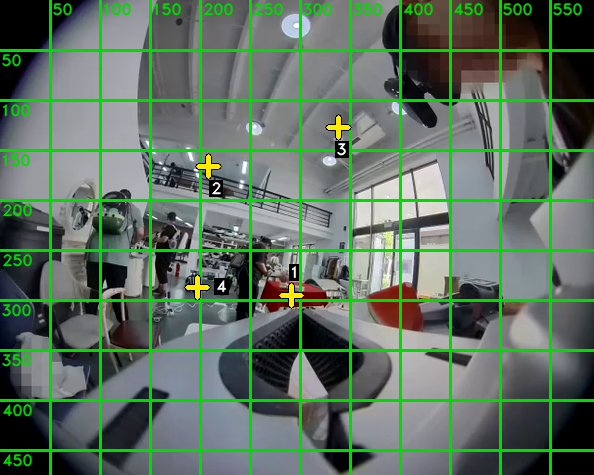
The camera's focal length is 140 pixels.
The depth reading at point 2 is 6.31 m.
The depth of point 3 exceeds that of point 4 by 1.46 m.
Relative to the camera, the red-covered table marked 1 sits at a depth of 1.67 m.
